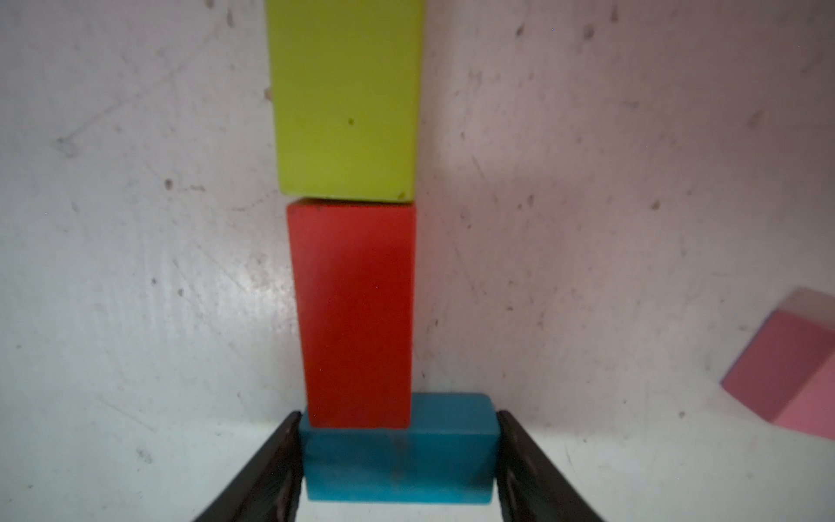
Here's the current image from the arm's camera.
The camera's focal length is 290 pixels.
Prompt: Grasp planning: width of the red block at (357, 311)?
Response: 30 mm

Prompt: how long the red block at (357, 311) in real life
Response: 61 mm

Prompt: Tell me how far it is between the blue block at (397, 470) and the yellow-green block at (346, 99).
Response: 96 mm

Prompt: Determine whether the yellow-green block at (346, 99) or the table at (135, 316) is closer to the camera.
Response: the yellow-green block

